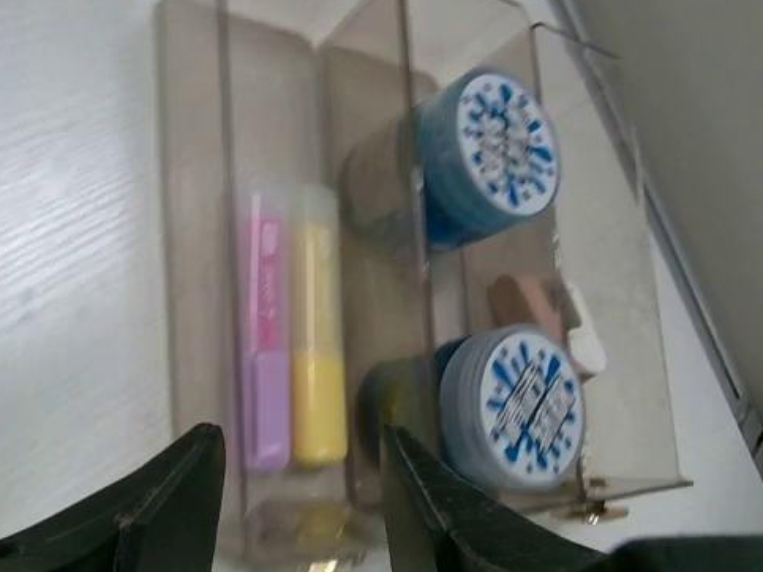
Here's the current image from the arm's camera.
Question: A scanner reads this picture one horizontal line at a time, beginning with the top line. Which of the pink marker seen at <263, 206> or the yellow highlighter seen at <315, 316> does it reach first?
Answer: the pink marker

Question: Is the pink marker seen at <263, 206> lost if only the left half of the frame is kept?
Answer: no

